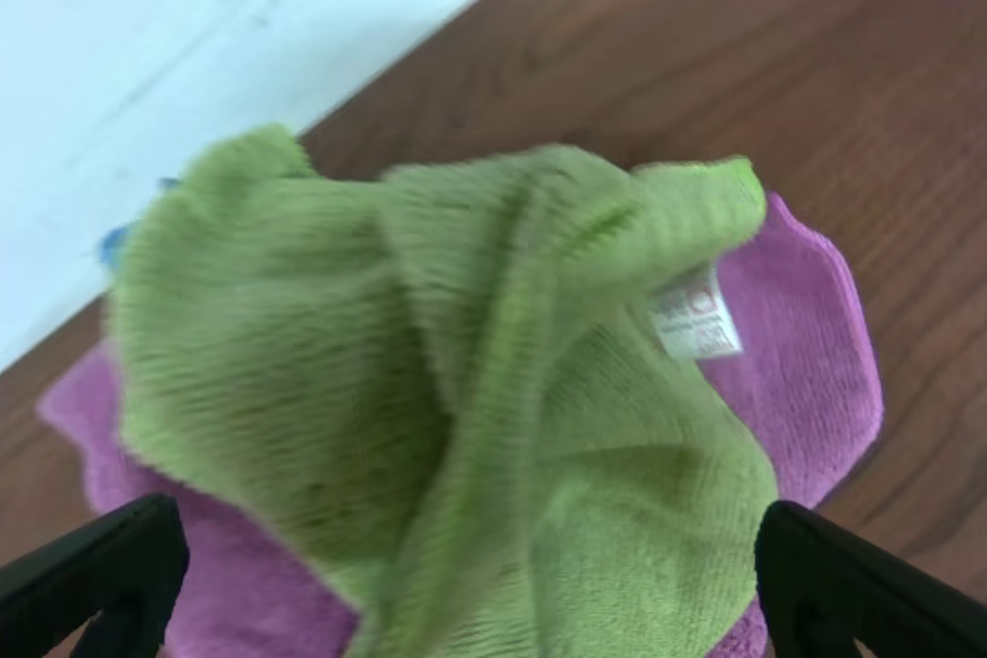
Q1. Please estimate the fingertips' distance from the little white tag at [691, 313].
1. 98 mm 2. 47 mm
A1. 1.

Q2. You're looking through the wrist camera. How would you move to aim straight at the purple cloth at [256, 611]?
1. right by 53 mm and up by 56 mm 2. right by 53 mm and down by 56 mm 3. left by 53 mm and down by 56 mm 4. left by 53 mm and up by 56 mm
A2. 3.

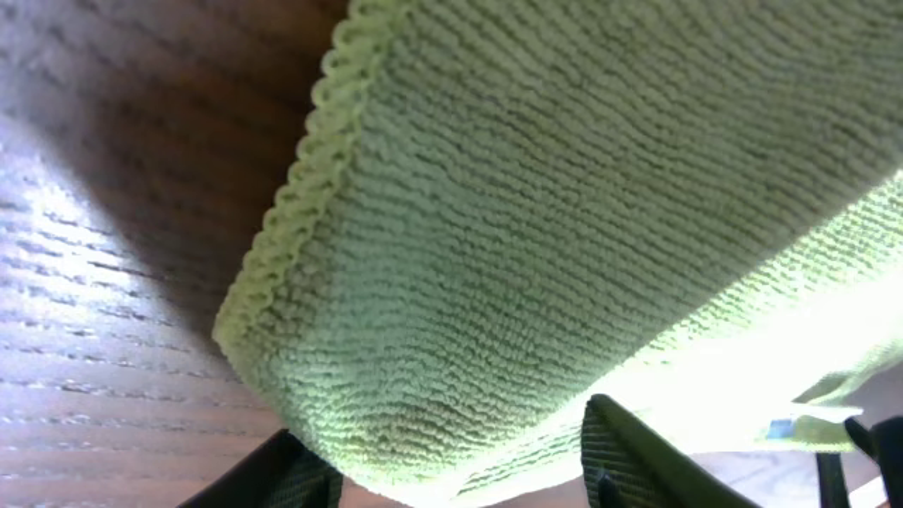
Q3. Please estimate the fingertips' distance from the cloth at [584, 216].
1. 103 mm 2. 51 mm
A3. 2.

